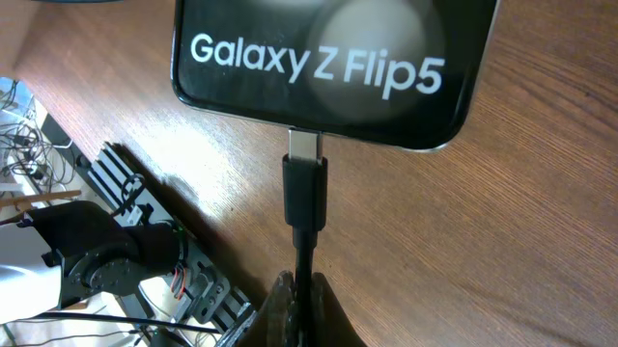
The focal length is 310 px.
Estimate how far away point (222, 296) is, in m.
0.350
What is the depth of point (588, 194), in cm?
25.1
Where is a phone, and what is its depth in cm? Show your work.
Pixel: (354, 68)
Endpoints: (172, 75), (477, 75)
Size in pixels = 477 - 172 = 305 px
True size ≈ 6.9 cm
Distance from the camera = focal length * true size / size in pixels = 310 * 6.9 / 305 = 7.0 cm
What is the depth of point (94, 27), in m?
0.520
